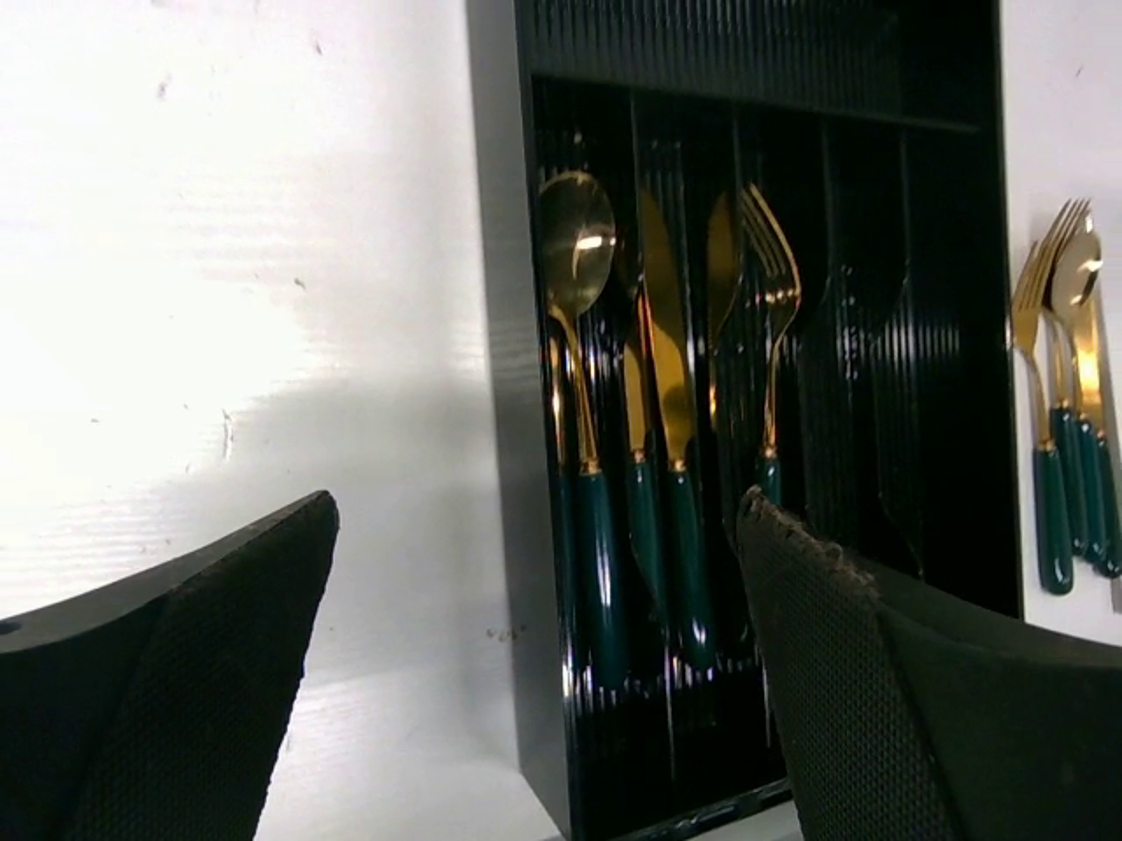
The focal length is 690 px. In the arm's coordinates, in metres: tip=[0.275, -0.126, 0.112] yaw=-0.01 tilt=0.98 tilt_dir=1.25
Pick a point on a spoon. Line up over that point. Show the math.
Spoon: at (579, 219)
Where the gripper would land: (426, 482)
Error right in the picture ≈ 0.041 m
Error up in the picture ≈ 0.087 m
Picture right, in the arm's axes = (cos(yaw), sin(yaw)) = (cos(-0.01), sin(-0.01)) = (1.000, -0.010)
Picture up, in the arm's axes = (-sin(yaw), cos(yaw)) = (0.010, 1.000)
Move = error right × picture right + error up × picture up = 0.041 × (1.000, -0.010) + 0.087 × (0.010, 1.000) = (0.042, 0.087) m
Goal = tip + move = (0.275, -0.126) + (0.042, 0.087) = (0.317, -0.039) m
Distance to move = √(0.042² + 0.087²) = 0.097 m
Lined up to begin with (within 0.02 m)? 0.097 ≥ 0.02, so no
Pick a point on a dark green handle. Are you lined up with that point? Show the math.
Dark green handle: at (1054, 538)
Where the gripper would land: (426, 482)
Error right in the picture ≈ 0.339 m
Error up in the picture ≈ -0.036 m
Picture right, in the arm's axes = (cos(yaw), sin(yaw)) = (cos(-0.01), sin(-0.01)) = (1.000, -0.010)
Picture up, in the arm's axes = (-sin(yaw), cos(yaw)) = (0.010, 1.000)
Move = error right × picture right + error up × picture up = 0.339 × (1.000, -0.010) + (-0.036) × (0.010, 1.000) = (0.339, -0.039) m
Goal = tip + move = (0.275, -0.126) + (0.339, -0.039) = (0.614, -0.165) m
Distance to move = √(0.339² + (-0.039)²) = 0.341 m
Lined up (within 0.02 m)? 0.341 ≥ 0.02, so no
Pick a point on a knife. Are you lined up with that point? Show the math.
Knife: at (660, 275)
Where the gripper would land: (426, 482)
Error right in the picture ≈ 0.087 m
Error up in the picture ≈ 0.080 m
Picture right, in the arm's axes = (cos(yaw), sin(yaw)) = (cos(-0.01), sin(-0.01)) = (1.000, -0.010)
Picture up, in the arm's axes = (-sin(yaw), cos(yaw)) = (0.010, 1.000)
Move = error right × picture right + error up × picture up = 0.087 × (1.000, -0.010) + 0.080 × (0.010, 1.000) = (0.088, 0.079) m
Goal = tip + move = (0.275, -0.126) + (0.088, 0.079) = (0.363, -0.047) m
Distance to move = √(0.088² + 0.079²) = 0.118 m
Lined up (within 0.02 m)? 0.118 ≥ 0.02, so no
